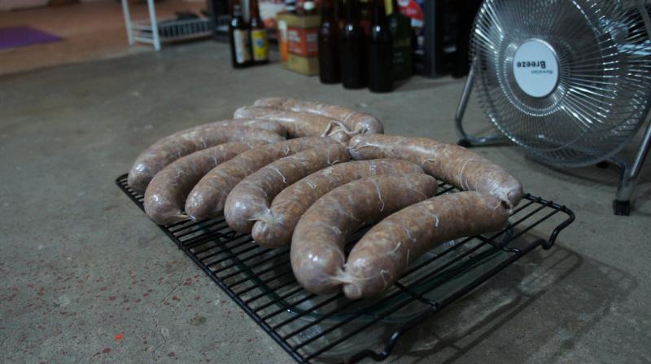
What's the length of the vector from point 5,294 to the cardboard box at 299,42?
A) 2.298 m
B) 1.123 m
B) 1.123 m
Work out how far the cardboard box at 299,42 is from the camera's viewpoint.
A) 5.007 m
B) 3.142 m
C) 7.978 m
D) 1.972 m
D) 1.972 m
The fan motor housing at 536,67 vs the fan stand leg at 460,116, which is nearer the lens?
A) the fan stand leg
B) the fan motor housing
B) the fan motor housing
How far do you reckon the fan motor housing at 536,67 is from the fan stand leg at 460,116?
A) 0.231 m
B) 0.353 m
A) 0.231 m
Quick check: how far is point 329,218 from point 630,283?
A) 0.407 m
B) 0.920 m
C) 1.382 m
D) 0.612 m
A) 0.407 m
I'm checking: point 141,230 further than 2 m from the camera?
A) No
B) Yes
A) No
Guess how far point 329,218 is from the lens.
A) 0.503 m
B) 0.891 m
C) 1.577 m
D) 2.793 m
B) 0.891 m
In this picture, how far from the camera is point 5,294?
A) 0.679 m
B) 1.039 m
B) 1.039 m
